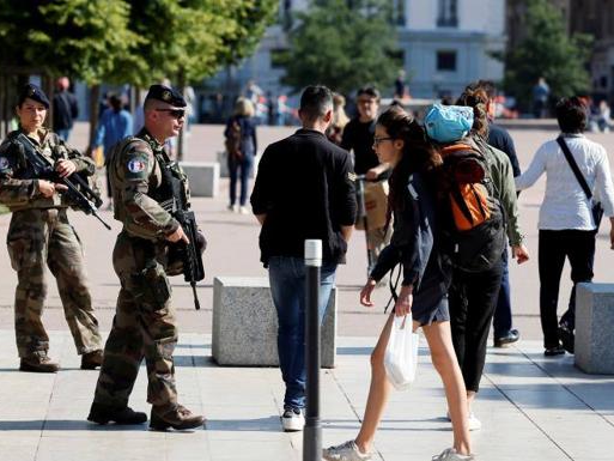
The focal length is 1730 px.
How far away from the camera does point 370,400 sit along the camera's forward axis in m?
8.06

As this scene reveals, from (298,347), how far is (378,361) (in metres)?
0.99

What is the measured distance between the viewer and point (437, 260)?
26.3 feet

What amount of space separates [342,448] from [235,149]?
15.4m

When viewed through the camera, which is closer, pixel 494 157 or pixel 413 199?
pixel 413 199

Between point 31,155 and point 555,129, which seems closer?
point 31,155

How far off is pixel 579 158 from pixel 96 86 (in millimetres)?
24841

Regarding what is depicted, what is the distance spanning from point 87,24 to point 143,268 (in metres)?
19.6

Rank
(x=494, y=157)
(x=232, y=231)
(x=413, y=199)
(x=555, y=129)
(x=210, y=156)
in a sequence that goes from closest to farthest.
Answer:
(x=413, y=199) → (x=494, y=157) → (x=232, y=231) → (x=210, y=156) → (x=555, y=129)

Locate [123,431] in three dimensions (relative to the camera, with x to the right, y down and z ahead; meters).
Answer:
(-0.93, 1.03, 8.83)

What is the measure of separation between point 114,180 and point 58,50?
19591 millimetres

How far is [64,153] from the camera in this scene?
10539 mm

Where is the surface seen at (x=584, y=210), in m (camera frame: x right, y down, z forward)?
(1.85, -0.14, 11.57)

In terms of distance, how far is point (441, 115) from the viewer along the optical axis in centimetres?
832

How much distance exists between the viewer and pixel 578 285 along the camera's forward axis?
11465 mm

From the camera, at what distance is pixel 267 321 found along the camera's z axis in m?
10.9

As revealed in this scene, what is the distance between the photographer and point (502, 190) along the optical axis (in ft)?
33.0

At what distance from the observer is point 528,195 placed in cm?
2899

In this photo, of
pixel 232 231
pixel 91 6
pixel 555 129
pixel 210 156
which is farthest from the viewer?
pixel 555 129

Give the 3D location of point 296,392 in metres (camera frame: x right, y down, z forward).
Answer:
(-0.06, 0.83, 8.87)

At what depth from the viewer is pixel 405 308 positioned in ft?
25.4

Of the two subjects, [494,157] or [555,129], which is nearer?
[494,157]

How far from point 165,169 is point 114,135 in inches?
647
